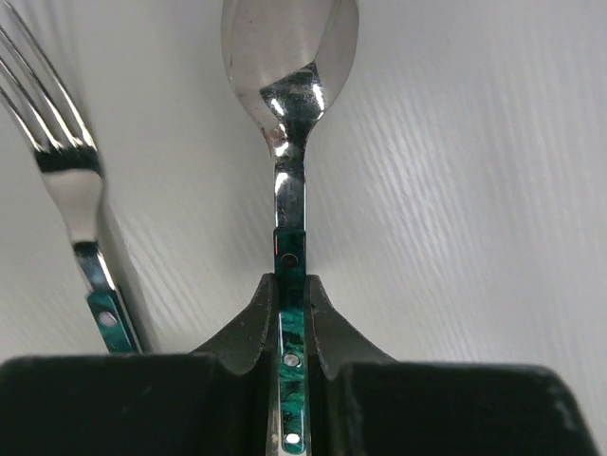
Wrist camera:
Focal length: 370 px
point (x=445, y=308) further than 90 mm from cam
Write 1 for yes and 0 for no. 1
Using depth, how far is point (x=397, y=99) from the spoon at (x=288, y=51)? 45 mm
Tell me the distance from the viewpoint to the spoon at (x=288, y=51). 112 mm
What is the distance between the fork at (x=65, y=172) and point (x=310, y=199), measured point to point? 91 mm
